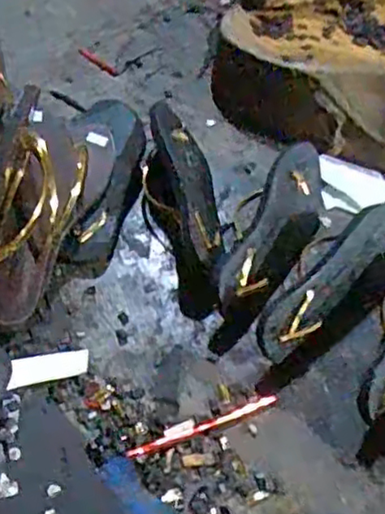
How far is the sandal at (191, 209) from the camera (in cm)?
77.6
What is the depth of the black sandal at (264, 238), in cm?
71.8
